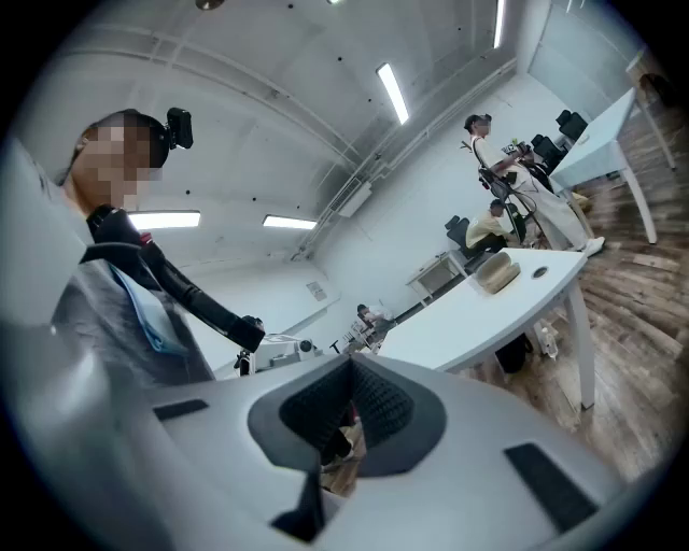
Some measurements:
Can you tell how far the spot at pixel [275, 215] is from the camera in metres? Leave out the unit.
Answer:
2.18
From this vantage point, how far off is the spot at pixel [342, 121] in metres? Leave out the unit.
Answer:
2.11
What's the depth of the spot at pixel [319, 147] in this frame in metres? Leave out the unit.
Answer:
2.25
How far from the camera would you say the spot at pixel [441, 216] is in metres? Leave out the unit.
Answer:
3.00
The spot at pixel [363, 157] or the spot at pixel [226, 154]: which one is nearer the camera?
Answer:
spot at pixel [226, 154]
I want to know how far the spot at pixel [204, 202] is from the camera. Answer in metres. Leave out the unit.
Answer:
1.67
